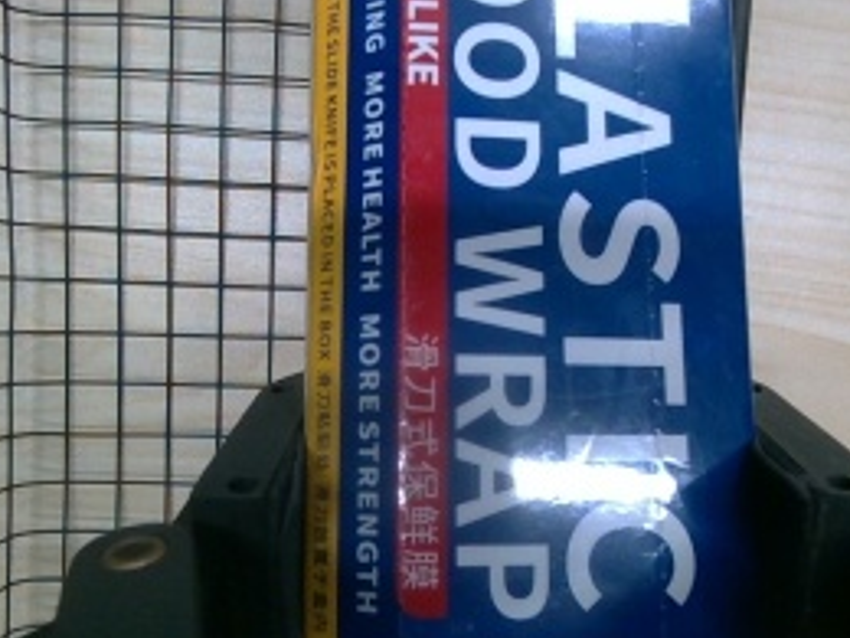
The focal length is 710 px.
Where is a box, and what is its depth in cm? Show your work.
Position in the image: (527, 564)
Endpoints: (308, 376), (747, 376)
Size in pixels = 747 - 308 = 439 px
True size ≈ 4.7 cm
Distance = focal length * true size / size in pixels = 710 * 4.7 / 439 = 7.6 cm
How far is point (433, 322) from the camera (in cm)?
7.4
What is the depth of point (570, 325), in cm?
7.5
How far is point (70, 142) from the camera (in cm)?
17.7
